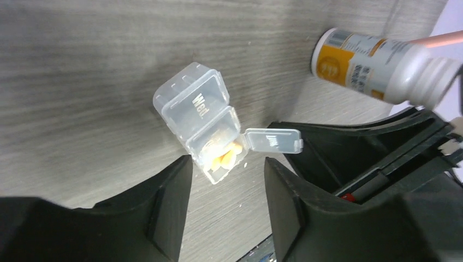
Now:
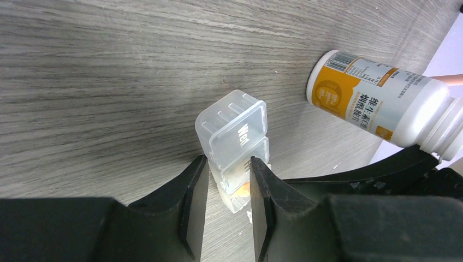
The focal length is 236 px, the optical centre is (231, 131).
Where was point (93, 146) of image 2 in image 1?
[77, 119]
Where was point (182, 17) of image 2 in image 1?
out of view
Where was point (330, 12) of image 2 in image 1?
out of view
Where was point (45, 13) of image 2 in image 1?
[10, 0]
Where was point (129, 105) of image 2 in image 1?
[104, 81]
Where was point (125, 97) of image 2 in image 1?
[99, 74]
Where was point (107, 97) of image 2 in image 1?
[82, 74]
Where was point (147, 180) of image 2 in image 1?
[134, 151]
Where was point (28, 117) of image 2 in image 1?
[13, 94]
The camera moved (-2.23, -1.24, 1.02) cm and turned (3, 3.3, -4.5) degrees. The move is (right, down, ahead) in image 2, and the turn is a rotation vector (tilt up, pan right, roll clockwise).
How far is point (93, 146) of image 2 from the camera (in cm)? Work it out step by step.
Match in image 1: (77, 119)
Lens distortion: small
Corrected for the turn = (77, 119) rotated by (-3, -3.3, 4.5) degrees = (58, 118)
Disparity in x = 58 - 93 = -35 px
Pixels from centre = 58 - 231 = -173 px
Depth = (focal length × move right - pixels from centre × move ahead) / disparity = (236 × (-2.23) - (-173) × 1.02) / (-35) = (-526.28 - (-176.46)) / (-35) = -349.82 / (-35) = 10.0 cm
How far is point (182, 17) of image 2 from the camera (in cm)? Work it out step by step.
Match in image 1: out of view, so can't triangulate
Estimated depth ≈ 9.9 cm
